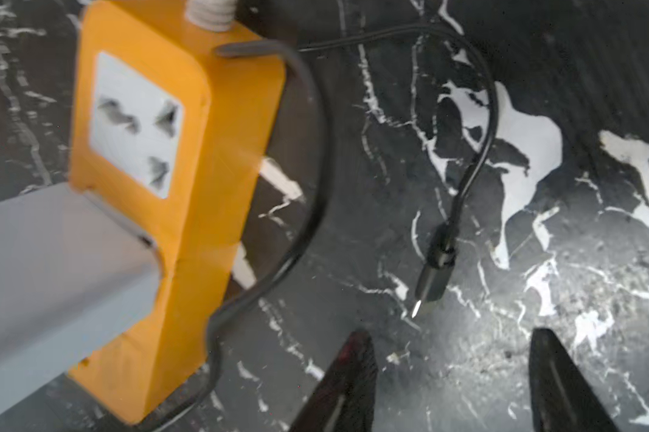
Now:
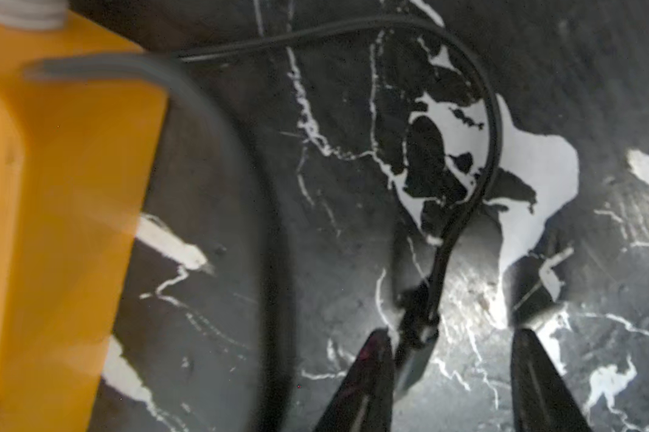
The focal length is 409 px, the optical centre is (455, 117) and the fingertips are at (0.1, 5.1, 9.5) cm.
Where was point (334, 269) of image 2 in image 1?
[384, 207]
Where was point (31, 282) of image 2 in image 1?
[203, 186]
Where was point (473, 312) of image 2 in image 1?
[482, 252]
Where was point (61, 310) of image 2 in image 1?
[215, 212]
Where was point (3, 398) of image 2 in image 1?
[182, 259]
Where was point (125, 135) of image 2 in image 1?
[260, 98]
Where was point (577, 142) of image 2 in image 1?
[560, 122]
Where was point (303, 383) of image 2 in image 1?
[359, 295]
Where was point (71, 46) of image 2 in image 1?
[236, 39]
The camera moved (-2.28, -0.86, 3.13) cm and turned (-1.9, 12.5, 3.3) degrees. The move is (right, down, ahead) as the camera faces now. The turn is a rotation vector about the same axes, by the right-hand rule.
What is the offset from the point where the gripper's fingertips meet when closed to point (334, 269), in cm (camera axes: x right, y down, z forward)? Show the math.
Match in image 1: (384, 207)
Lens distortion: small
With the camera's turn undone = (384, 207) rotated by (1.9, -12.5, -3.3) degrees = (293, 205)
Disparity in y = 205 - 269 = -64 px
Pixels from centre = 205 - 117 = 88 px
Depth = (focal length * move down - pixels from centre * move ahead) / disparity = (409 * (-0.86) - 88 * 3.13) / (-64) = (-351.74 - 275.44) / (-64) = -627.18 / (-64) = 9.8 cm
Right of the camera ~ -2.9 cm
Down from the camera ~ 3.4 cm
From the fingertips = (right, down, depth) - fingertips = (-2.9, 3.4, 9.8) - (0.1, 5.1, 9.5) = (-3.0, -1.7, 0.3) cm
Is that point where the fingertips would close? maybe
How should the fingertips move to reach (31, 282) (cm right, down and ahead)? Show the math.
Match in image 1: (203, 186)
Lens distortion: small
With the camera's turn undone = (203, 186) rotated by (1.9, -12.5, -3.3) degrees = (66, 203)
Disparity in y = 203 - 282 = -79 px
Pixels from centre = 203 - 117 = 86 px
Depth = (focal length * move down - pixels from centre * move ahead) / disparity = (409 * (-0.86) - 86 * 3.13) / (-79) = (-351.74 - 269.18) / (-79) = -620.92 / (-79) = 7.9 cm
Right of the camera ~ -8.2 cm
Down from the camera ~ 3.0 cm
From the fingertips = (right, down, depth) - fingertips = (-8.2, 3.0, 7.9) - (0.1, 5.1, 9.5) = (-8.3, -2.1, -1.6) cm
Is that point where the fingertips would close? no
